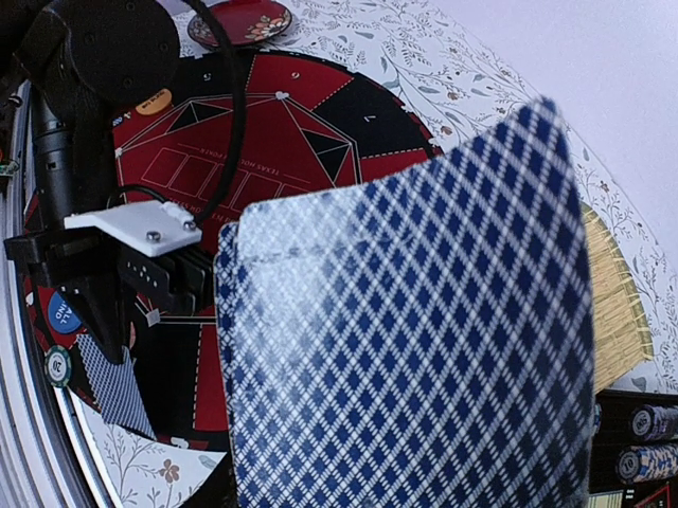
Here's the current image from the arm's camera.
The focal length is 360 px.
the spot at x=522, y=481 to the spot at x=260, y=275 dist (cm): 5
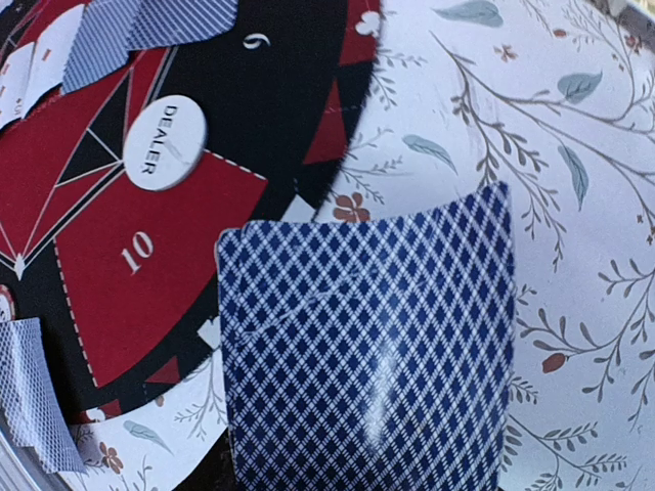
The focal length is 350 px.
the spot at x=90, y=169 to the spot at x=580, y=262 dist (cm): 24
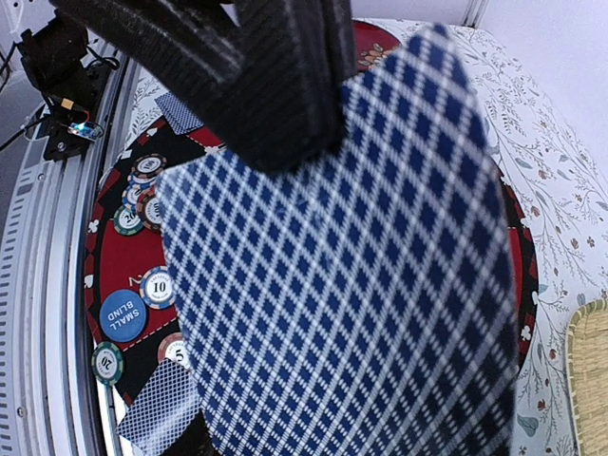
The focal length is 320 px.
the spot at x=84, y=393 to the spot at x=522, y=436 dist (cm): 41
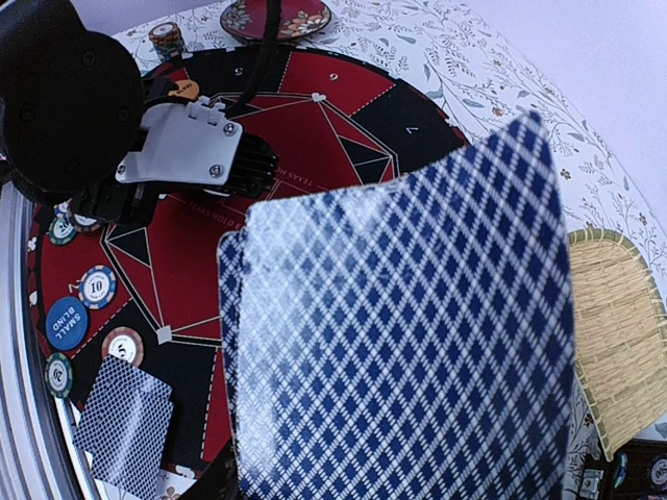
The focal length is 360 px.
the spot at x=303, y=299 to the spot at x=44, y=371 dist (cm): 33
